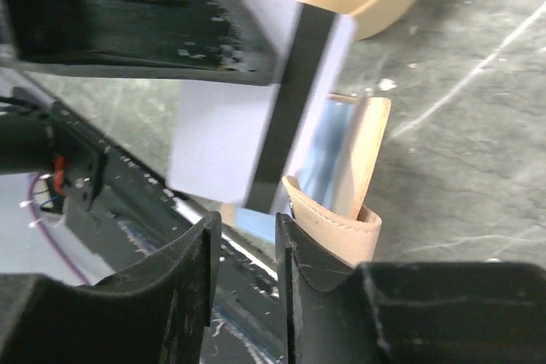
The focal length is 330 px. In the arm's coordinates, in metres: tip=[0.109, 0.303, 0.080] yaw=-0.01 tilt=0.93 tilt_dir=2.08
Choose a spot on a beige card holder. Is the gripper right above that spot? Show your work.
Beige card holder: pixel (343, 227)
Where the gripper would land: (315, 200)
Error right in the image ≈ 0.049 m
Error up in the image ≈ 0.007 m (as if seen from straight overhead; perspective puts the point's pixel below the landing spot)
Image right, in the arm's axes = (cos(yaw), sin(yaw)) = (cos(-0.01), sin(-0.01)) = (1.000, -0.010)
Image up, in the arm's axes = (-sin(yaw), cos(yaw)) = (0.010, 1.000)
Move = error right × image right + error up × image up = 0.049 × (1.000, -0.010) + 0.007 × (0.010, 1.000) = (0.049, 0.007) m
Goal = tip + move = (0.109, 0.303) + (0.049, 0.007) = (0.158, 0.310) m
Length of the move = √(0.049² + 0.007²) = 0.049 m
Lined up (within 0.02 m)? 0.049 ≥ 0.02, so no
